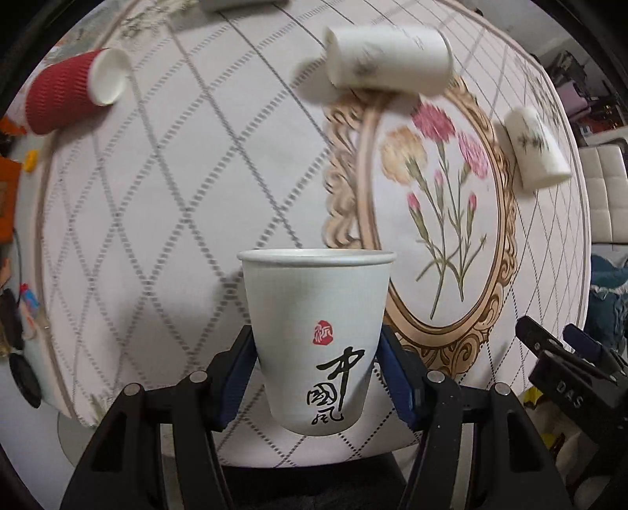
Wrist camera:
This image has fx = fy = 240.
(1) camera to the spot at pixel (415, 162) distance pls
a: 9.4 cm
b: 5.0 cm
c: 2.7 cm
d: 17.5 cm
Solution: d
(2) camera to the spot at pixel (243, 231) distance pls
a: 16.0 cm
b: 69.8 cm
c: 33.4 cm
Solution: a
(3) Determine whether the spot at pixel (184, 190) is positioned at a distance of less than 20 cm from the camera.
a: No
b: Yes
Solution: b
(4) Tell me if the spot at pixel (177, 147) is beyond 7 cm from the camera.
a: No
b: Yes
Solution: b
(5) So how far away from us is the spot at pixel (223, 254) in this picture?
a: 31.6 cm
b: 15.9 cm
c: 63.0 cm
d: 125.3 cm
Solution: b
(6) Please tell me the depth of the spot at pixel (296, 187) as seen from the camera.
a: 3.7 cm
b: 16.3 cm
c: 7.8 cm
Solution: b
